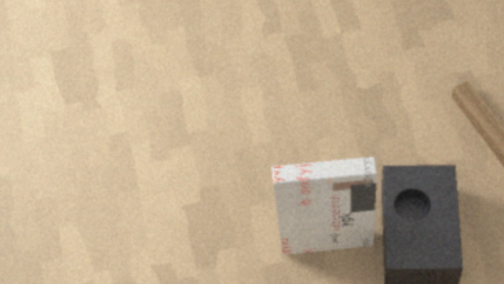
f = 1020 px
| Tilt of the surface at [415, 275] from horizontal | 89 deg |
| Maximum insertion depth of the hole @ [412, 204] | 1.3 centimetres |
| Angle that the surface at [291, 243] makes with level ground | 90 deg |
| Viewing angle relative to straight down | 32 deg |
